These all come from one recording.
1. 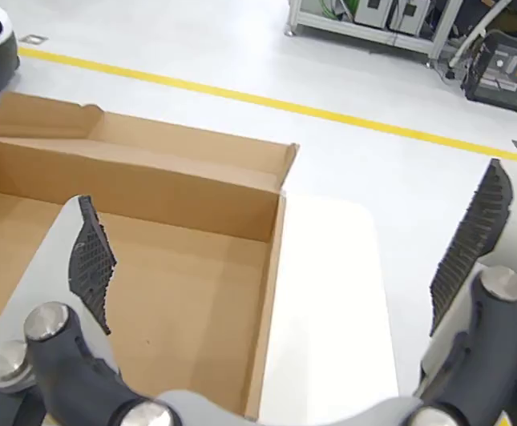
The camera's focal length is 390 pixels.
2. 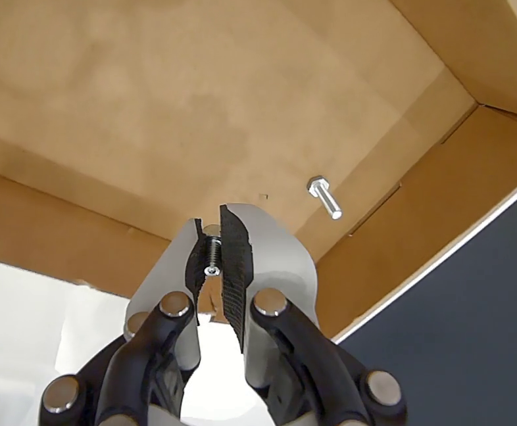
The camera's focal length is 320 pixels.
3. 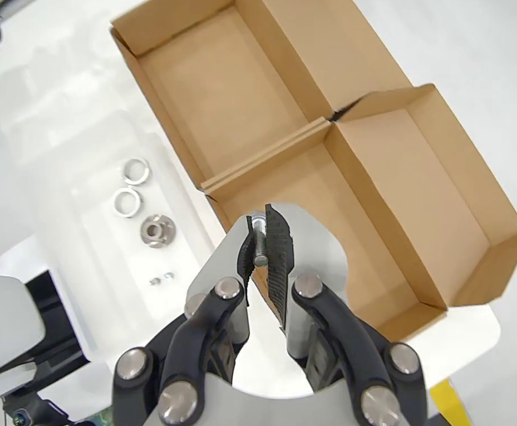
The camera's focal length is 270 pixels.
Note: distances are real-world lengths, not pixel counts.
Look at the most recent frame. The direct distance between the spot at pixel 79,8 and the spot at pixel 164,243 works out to 1.6 ft.
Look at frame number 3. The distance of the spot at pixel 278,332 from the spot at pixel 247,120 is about 1.2 ft.
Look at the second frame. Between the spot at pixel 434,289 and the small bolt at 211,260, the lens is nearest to the small bolt at 211,260.
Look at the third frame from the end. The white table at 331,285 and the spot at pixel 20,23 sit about 8.9 ft from each other.
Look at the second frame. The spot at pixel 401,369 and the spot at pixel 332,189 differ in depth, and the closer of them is the spot at pixel 332,189.
